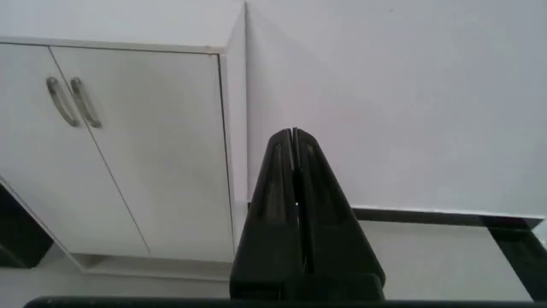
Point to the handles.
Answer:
(81, 103)

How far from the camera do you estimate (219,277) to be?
0.990 metres

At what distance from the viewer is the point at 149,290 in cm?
95.0
